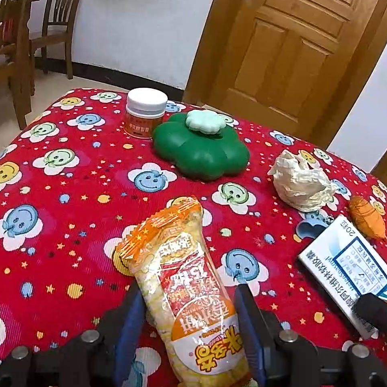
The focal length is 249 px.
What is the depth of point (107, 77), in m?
1.539
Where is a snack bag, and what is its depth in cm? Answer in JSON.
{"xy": [188, 297], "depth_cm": 10.7}
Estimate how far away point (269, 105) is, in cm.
150.3
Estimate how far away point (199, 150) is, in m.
0.208
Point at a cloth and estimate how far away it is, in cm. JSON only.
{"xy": [7, 185], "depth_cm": 15.5}
